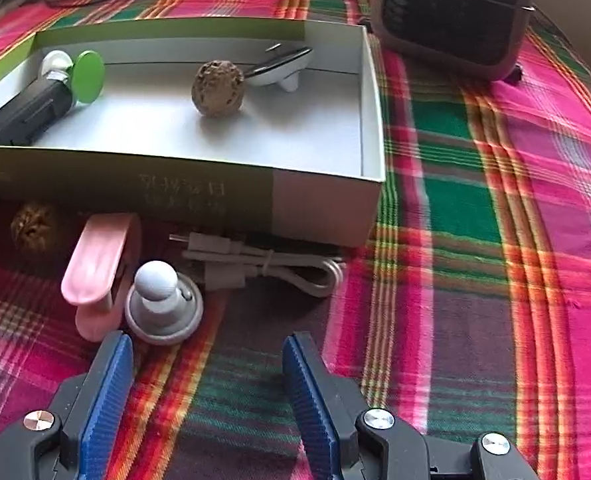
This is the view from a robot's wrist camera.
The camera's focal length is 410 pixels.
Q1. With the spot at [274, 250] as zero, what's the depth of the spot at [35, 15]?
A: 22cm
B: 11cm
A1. A

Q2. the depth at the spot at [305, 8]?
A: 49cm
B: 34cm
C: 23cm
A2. B

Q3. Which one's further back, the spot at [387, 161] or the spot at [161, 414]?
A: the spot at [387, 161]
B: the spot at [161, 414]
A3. A

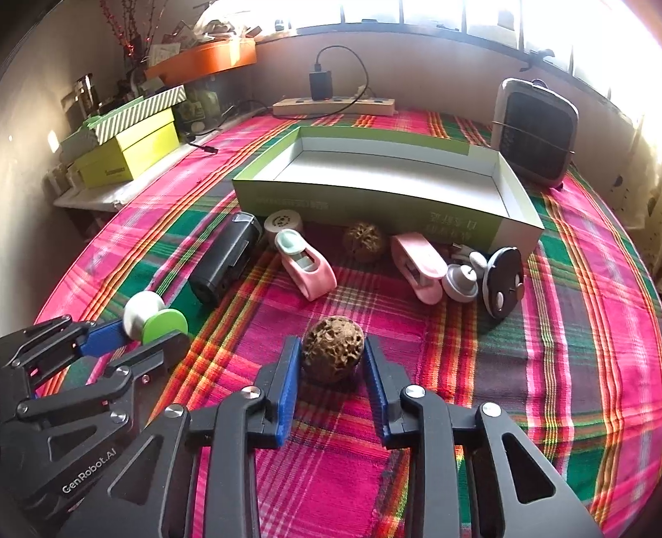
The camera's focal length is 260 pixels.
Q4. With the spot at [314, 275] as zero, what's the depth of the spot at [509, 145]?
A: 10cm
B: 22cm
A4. A

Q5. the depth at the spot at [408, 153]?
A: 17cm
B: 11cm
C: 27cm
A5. C

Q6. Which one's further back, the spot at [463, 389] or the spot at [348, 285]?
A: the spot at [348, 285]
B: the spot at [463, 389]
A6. A

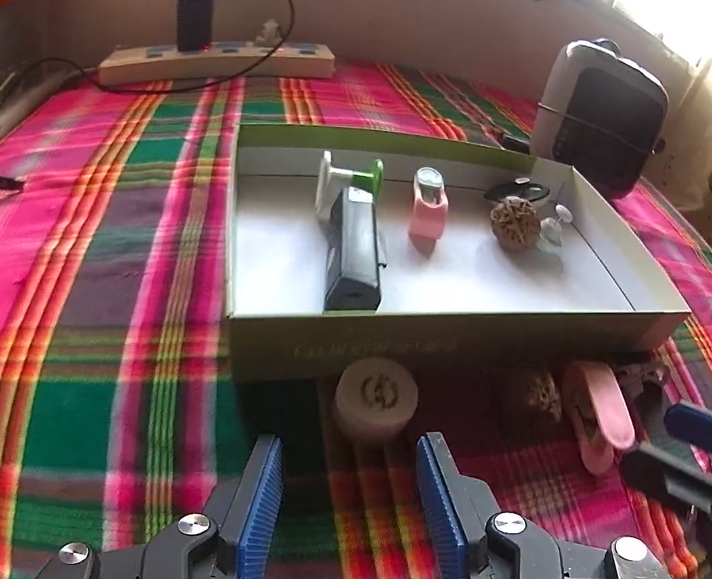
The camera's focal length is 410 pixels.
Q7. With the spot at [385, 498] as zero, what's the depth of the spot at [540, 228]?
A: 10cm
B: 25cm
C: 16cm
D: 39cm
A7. A

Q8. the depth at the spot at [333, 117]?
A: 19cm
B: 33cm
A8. B

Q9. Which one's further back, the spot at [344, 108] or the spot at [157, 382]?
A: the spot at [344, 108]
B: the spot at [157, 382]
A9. A

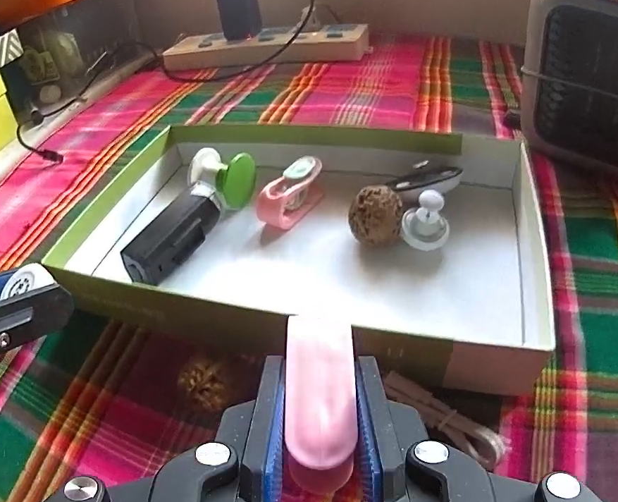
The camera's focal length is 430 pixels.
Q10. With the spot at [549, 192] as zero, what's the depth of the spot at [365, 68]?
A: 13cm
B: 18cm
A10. B

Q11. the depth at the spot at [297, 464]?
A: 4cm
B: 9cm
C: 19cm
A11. B

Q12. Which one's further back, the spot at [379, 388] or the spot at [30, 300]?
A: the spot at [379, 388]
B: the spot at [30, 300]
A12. B

